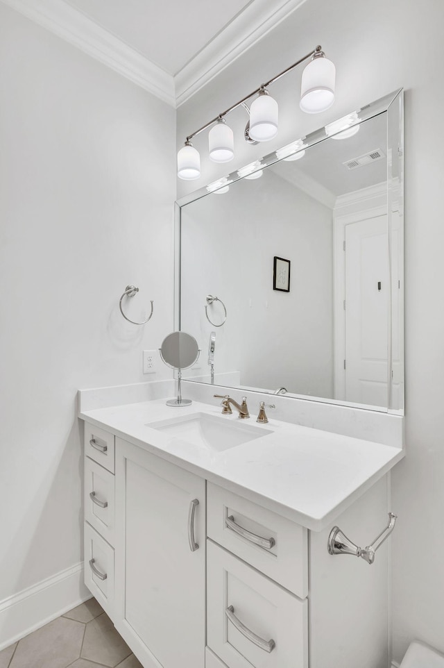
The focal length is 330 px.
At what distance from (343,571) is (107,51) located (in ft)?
7.60

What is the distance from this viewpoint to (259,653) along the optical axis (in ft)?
2.53

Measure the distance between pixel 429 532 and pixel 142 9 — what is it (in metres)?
2.33

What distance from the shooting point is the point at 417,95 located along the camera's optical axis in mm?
1065

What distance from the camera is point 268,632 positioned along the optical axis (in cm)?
75

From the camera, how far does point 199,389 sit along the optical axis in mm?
1830

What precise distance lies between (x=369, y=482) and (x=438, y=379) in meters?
0.42

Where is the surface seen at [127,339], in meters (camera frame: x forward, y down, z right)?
(1.76, 0.03, -0.50)

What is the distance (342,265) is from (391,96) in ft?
1.81

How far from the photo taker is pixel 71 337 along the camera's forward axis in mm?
1549

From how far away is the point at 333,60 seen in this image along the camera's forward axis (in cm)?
126

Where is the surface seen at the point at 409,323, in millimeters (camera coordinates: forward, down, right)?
(1099, -35, 616)

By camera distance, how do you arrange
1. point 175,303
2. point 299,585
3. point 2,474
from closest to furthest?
1. point 299,585
2. point 2,474
3. point 175,303

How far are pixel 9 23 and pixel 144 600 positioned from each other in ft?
7.47

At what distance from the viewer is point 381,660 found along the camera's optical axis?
107 centimetres

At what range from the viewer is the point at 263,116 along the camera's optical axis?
134cm

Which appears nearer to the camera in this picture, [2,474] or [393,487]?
[393,487]

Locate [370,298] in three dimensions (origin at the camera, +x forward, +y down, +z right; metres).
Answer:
(1.18, -0.13, 0.53)

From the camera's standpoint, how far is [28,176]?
4.68 feet

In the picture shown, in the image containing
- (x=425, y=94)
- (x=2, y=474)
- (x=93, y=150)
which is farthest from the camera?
(x=93, y=150)

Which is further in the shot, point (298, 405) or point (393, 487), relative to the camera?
point (298, 405)

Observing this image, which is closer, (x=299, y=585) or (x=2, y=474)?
(x=299, y=585)

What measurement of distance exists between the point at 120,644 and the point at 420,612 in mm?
1123
